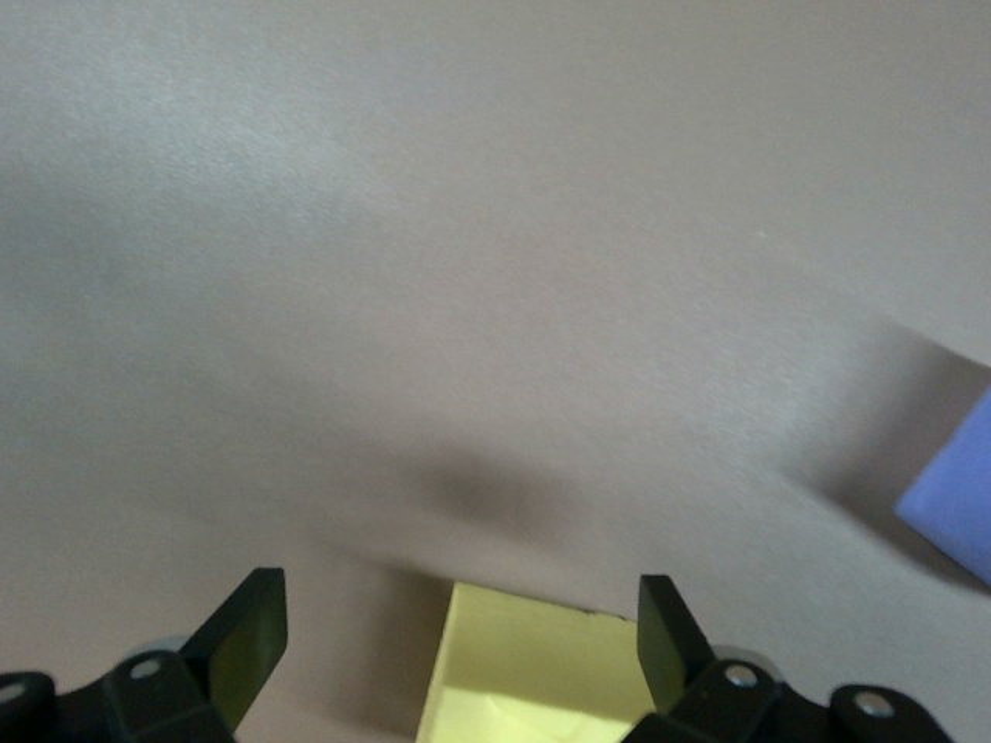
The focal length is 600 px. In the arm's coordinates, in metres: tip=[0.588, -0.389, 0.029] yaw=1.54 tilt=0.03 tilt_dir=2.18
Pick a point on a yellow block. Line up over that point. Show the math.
Yellow block: pixel (528, 672)
Where the gripper would land: (466, 558)
Offset right in the image ≈ 0.017 m
Offset up in the image ≈ -0.012 m
Image right, in the arm's axes = (cos(yaw), sin(yaw)) = (cos(1.54), sin(1.54)) = (0.031, 1.000)
Image up, in the arm's axes = (-sin(yaw), cos(yaw)) = (-1.000, 0.031)
Move = offset right × image right + offset up × image up = 0.017 × (0.031, 1.000) + (-0.012) × (-1.000, 0.031) = (0.013, 0.017) m
New position = tip + move = (0.588, -0.389) + (0.013, 0.017) = (0.601, -0.372) m
Length of the move = √(0.013² + 0.017²) = 0.021 m
Lined up before moving (within 0.02 m)? 0.021 ≥ 0.02, so no
